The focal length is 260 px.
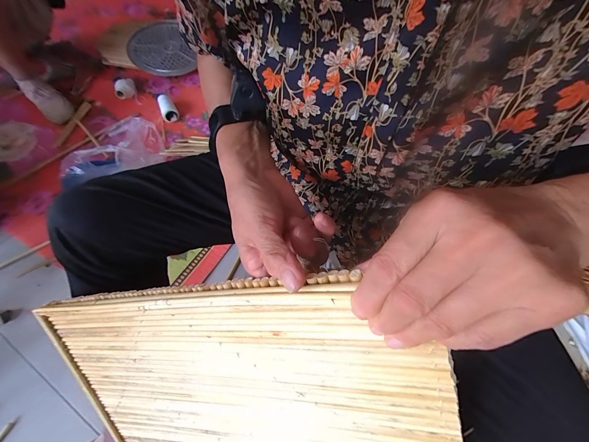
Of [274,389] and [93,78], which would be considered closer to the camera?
[274,389]

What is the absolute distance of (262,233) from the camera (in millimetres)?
202

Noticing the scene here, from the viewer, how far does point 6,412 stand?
0.514 meters

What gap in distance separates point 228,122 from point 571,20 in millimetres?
257

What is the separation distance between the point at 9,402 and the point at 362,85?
84.8cm

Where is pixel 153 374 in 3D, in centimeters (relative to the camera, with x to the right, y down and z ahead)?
(-17.5, 19.1, 32.4)

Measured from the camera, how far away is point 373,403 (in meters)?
0.230

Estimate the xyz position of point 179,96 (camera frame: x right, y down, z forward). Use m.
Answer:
(-0.443, -0.479, 1.004)

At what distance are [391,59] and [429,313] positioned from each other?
0.156 metres

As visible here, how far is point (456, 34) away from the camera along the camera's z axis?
147 mm

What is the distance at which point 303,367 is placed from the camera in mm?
235

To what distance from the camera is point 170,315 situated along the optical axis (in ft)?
0.864

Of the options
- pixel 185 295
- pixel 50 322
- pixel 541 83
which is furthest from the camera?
pixel 50 322

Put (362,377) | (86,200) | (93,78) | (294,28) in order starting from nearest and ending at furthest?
(294,28), (362,377), (86,200), (93,78)

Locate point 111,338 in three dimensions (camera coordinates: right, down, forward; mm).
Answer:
(-225, 144, 321)

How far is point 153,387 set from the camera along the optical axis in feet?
1.105

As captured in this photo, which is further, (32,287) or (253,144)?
(32,287)

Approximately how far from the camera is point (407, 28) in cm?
15.2

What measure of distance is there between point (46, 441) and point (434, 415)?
0.707 m

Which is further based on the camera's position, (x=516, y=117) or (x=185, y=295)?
(x=185, y=295)

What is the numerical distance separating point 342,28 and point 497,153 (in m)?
0.140

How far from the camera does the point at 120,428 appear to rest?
15.97 inches

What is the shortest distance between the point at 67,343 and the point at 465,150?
1.723ft
